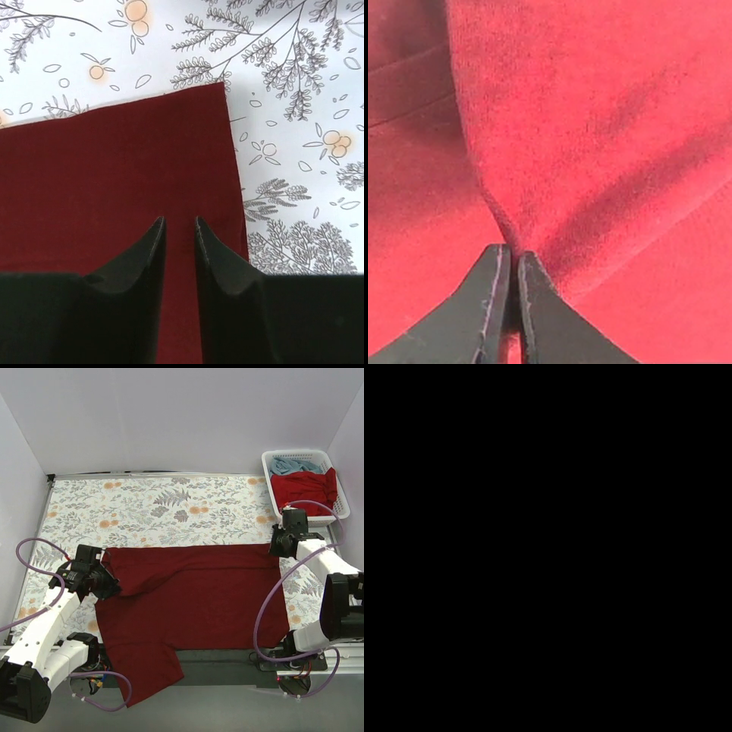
closer one? the surface at column 625, row 106 / the surface at column 468, row 77 Answer: Weighing the surface at column 625, row 106 against the surface at column 468, row 77 for camera distance, the nearer is the surface at column 468, row 77.
does the surface at column 554, row 27 exceed 140 millimeters in distance from the camera
Answer yes or no. Answer: yes
Depth to the cloth located at column 644, row 52, please. I need it in millimeters. Answer: From where the picture was taken, the cloth located at column 644, row 52 is about 237 millimeters away.
checking depth order, the surface at column 636, row 49 or the surface at column 524, row 49 nearer the camera? Answer: When the surface at column 636, row 49 and the surface at column 524, row 49 are compared by distance to the camera, the closer is the surface at column 524, row 49.
Determine whether the surface at column 508, row 290 or the surface at column 401, row 253 is closer to the camera. Answer: Checking the surface at column 508, row 290 against the surface at column 401, row 253, the one with less depth is the surface at column 508, row 290.
